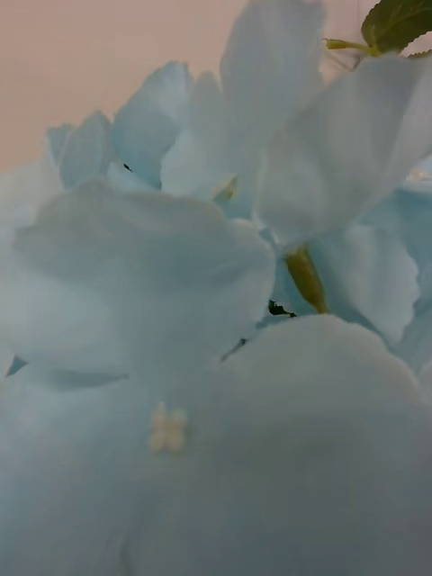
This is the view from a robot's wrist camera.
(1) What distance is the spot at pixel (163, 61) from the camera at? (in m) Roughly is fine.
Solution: 0.16
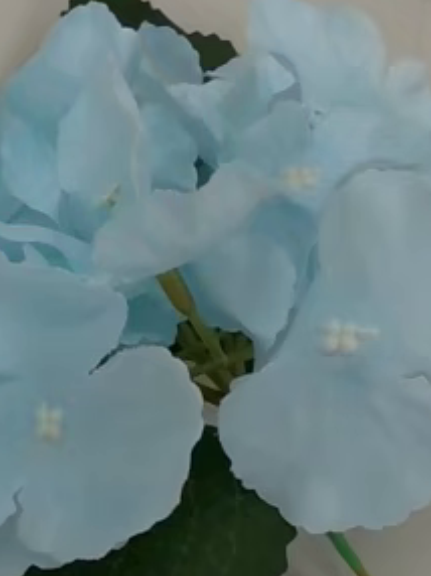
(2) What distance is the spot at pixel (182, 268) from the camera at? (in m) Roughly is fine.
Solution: 0.13
